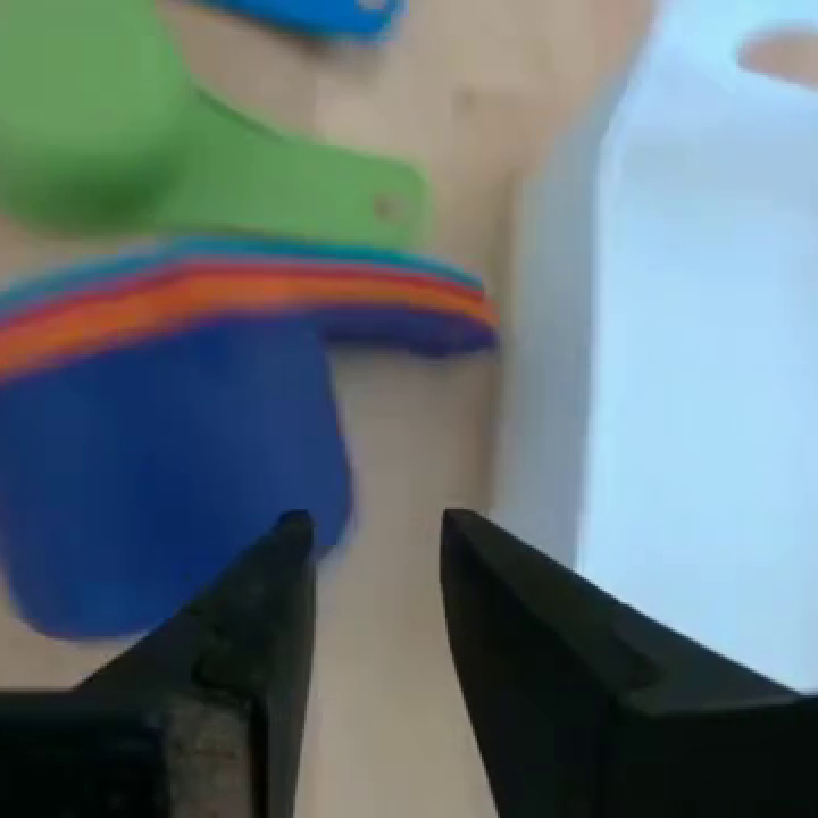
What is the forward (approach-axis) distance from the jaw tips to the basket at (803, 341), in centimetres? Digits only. 14.4
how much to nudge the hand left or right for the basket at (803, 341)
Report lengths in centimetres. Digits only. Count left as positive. -15.8
